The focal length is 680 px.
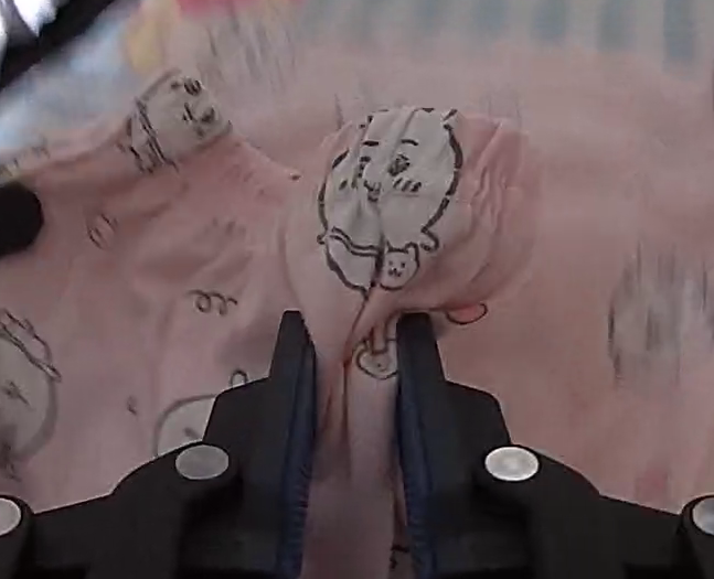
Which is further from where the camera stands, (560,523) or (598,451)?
(598,451)

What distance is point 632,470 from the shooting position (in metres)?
0.174

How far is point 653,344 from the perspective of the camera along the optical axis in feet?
0.619

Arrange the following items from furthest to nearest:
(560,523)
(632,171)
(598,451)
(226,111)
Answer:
(226,111) > (632,171) > (598,451) > (560,523)

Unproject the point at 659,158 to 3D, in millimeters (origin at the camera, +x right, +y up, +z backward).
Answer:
(106, 42, -218)

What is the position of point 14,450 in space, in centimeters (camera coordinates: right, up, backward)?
(-11.1, -5.8, -20.1)

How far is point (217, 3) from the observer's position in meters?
0.352

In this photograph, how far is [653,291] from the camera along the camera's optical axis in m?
0.196

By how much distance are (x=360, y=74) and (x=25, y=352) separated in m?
0.186

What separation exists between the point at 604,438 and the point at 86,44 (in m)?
0.346

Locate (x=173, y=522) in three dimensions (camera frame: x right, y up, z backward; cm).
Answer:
(-2.1, -2.8, -7.5)

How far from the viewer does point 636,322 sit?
192 millimetres

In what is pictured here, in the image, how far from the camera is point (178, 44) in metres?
0.340

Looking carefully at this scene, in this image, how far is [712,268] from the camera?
0.642 ft

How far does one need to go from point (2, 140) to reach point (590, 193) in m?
0.301

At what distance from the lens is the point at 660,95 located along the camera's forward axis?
0.763 feet

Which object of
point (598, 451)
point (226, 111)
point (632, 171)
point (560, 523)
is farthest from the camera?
point (226, 111)

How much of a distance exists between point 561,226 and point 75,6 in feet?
1.018

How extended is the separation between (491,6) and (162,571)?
0.291 metres

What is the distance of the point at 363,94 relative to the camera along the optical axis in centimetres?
28.5

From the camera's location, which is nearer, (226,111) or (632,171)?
(632,171)

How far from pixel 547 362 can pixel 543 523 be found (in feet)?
0.393
